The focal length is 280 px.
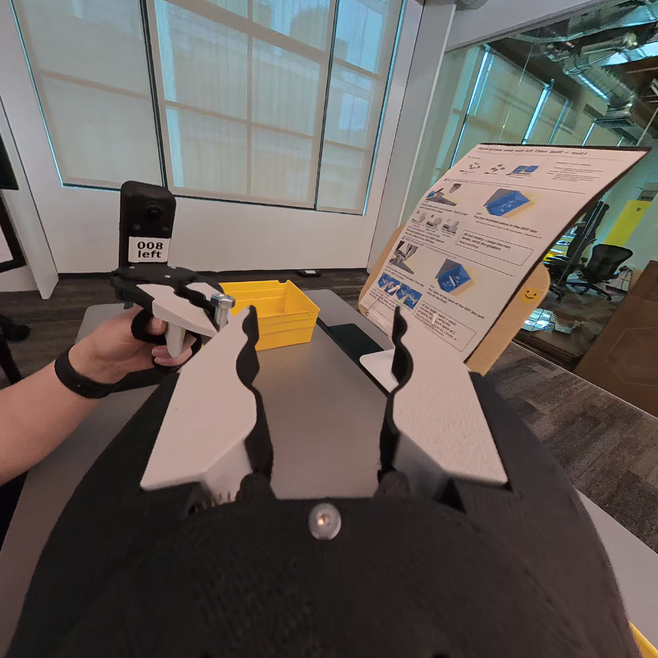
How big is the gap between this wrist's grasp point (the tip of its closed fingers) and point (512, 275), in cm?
40.0

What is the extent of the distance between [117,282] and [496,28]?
3.664m

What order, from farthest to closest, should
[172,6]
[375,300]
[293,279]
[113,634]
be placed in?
[293,279], [172,6], [375,300], [113,634]

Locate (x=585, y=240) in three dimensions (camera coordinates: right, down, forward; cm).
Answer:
(391.6, -135.6, 420.9)

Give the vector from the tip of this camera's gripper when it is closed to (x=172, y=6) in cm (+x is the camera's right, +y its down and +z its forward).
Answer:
(-115.5, -236.8, 188.4)

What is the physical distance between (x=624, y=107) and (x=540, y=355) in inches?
177.93

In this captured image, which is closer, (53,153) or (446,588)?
(446,588)

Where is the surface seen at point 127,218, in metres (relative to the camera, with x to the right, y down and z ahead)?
(-0.194, -0.106, 0.265)

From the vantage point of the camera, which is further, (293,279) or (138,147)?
(293,279)

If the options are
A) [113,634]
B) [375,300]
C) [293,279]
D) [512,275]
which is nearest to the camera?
[113,634]

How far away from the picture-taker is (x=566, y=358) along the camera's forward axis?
234.3 centimetres

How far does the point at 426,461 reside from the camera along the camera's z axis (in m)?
0.065

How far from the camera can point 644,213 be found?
192.38 inches

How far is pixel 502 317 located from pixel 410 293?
18.0 cm

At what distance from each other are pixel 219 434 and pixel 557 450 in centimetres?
203.0

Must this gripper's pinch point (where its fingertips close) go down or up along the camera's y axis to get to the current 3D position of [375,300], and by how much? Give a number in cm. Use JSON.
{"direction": "up", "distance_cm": 5.2}

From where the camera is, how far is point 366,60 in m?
2.819

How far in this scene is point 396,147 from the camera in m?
3.292

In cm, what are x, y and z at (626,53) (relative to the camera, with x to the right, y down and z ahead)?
(311.1, -287.8, 288.5)

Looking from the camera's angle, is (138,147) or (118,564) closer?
(118,564)

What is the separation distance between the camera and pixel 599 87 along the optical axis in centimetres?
372.4

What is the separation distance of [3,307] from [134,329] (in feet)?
8.774

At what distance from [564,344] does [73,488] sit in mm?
3177

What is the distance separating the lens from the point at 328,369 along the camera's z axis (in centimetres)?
65.9

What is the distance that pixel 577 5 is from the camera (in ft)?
6.317

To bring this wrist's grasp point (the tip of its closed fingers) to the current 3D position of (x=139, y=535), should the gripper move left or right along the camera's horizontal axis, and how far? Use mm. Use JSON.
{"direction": "left", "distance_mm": 34}

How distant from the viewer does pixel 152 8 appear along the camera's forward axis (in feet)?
6.541
